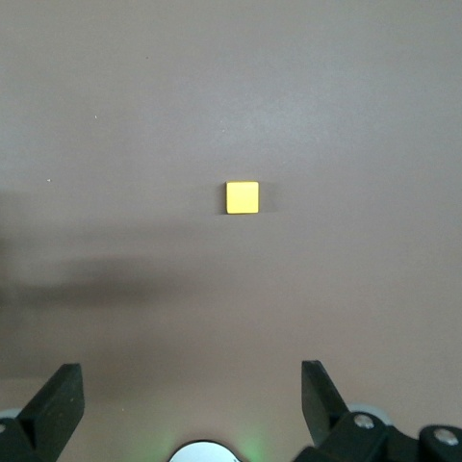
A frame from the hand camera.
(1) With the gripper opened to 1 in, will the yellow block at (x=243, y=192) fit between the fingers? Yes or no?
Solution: No.
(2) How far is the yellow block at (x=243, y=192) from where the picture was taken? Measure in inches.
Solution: 24.8 in.
